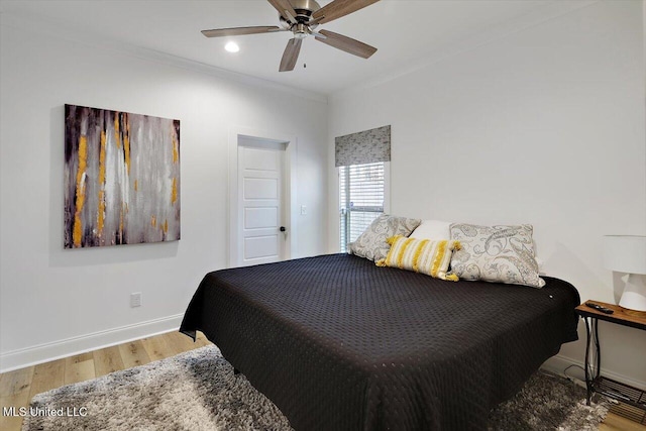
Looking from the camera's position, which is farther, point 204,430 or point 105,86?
point 105,86

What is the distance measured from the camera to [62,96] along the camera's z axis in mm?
2635

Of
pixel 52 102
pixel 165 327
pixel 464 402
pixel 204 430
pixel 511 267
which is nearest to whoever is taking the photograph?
pixel 464 402

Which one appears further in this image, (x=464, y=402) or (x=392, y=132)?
(x=392, y=132)

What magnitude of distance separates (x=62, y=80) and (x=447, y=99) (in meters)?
3.34

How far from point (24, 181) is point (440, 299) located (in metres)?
3.12

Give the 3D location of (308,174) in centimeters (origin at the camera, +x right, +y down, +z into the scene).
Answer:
(-19, -54, 425)

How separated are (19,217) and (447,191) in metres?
3.58

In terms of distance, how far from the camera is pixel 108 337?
2.85 meters

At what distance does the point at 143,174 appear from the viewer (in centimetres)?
299

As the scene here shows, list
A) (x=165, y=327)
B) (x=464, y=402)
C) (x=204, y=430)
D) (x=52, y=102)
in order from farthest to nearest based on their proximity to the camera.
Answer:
(x=165, y=327) > (x=52, y=102) > (x=204, y=430) > (x=464, y=402)

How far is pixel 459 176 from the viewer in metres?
2.99

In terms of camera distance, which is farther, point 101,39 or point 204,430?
point 101,39

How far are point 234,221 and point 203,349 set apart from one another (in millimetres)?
1389

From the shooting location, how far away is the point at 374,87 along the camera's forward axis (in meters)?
3.78

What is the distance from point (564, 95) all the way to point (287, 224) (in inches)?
118

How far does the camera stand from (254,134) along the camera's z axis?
3750 millimetres

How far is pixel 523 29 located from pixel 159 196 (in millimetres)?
3416

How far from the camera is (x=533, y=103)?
2.50 metres

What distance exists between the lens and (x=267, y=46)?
2.94m

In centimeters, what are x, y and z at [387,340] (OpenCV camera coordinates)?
(25, 49, 126)

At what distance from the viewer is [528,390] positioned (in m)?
2.11

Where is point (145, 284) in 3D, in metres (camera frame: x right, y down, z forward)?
(-1.68, 0.65, 3.07)
